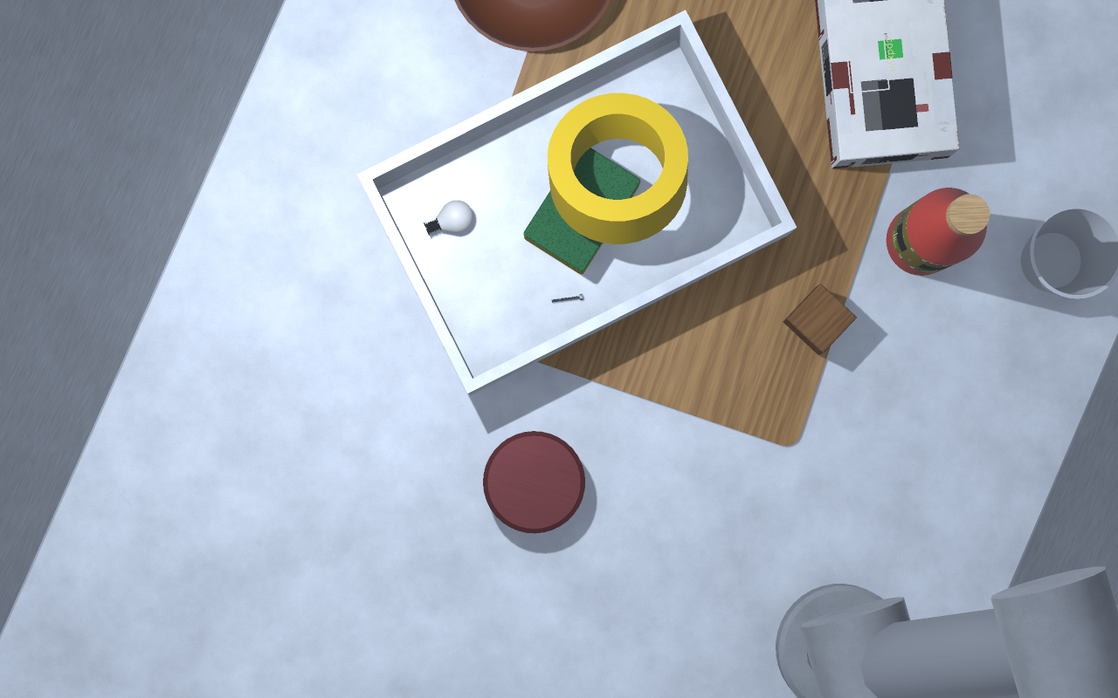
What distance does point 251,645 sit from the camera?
197.3 cm

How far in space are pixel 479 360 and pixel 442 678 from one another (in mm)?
269

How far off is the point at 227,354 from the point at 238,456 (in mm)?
87

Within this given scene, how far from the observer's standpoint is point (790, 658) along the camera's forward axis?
6.361ft

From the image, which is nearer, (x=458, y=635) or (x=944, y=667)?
(x=944, y=667)

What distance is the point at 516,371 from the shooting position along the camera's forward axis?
1957 mm

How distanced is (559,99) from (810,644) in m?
0.519

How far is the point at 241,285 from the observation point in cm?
198.5

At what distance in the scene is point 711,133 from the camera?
1985 mm

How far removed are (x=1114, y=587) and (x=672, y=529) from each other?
894mm

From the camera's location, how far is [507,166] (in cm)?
198.4

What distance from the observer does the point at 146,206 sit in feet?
8.844

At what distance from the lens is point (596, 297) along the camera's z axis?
1.980 metres

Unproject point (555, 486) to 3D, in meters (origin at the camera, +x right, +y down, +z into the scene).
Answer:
(-0.003, 0.114, 1.944)

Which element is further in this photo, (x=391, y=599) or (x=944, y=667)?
(x=391, y=599)

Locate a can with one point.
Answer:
[534, 482]

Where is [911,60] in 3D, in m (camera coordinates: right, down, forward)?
(0.290, -0.237, 1.929)
